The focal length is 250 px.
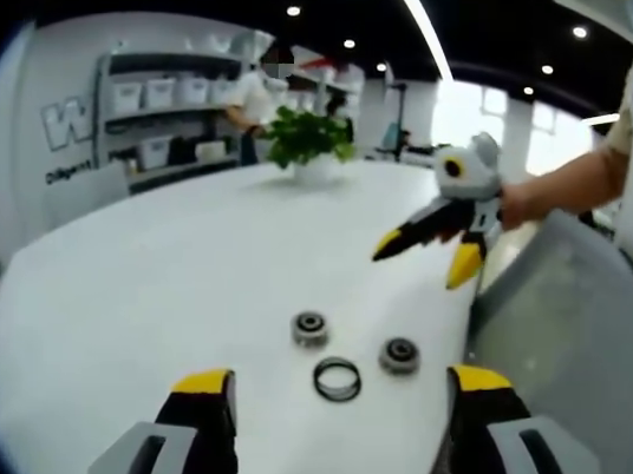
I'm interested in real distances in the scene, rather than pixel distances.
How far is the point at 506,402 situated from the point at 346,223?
53.3cm

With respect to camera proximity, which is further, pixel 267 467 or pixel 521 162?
pixel 521 162

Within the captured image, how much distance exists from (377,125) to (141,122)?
4.17 meters

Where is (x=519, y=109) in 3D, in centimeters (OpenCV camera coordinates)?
(368.1, -253.4, 309.6)

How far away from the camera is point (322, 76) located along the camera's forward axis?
2931mm

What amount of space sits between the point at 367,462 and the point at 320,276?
27.1 cm

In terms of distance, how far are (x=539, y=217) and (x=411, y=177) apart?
1.07m

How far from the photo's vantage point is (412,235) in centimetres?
28.9

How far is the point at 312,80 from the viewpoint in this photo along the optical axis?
293.2 centimetres

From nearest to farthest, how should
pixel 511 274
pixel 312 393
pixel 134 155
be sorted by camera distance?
pixel 312 393
pixel 511 274
pixel 134 155

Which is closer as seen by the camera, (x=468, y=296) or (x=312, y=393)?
(x=312, y=393)

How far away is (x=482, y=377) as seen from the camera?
7.6cm

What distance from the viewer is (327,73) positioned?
9.773 ft

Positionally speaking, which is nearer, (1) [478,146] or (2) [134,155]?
(1) [478,146]

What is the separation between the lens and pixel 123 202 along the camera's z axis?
805mm

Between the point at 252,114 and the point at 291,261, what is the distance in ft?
4.86

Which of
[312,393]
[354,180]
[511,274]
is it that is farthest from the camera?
[354,180]

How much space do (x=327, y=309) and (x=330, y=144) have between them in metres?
0.66

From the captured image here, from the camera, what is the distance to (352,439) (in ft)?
0.50

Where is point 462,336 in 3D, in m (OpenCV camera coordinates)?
(0.178, 0.121, 0.253)

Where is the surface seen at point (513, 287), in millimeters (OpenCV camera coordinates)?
(263, 63, 257)

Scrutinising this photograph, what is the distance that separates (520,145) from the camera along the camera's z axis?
3.31 meters

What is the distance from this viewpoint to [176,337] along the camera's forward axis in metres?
0.24
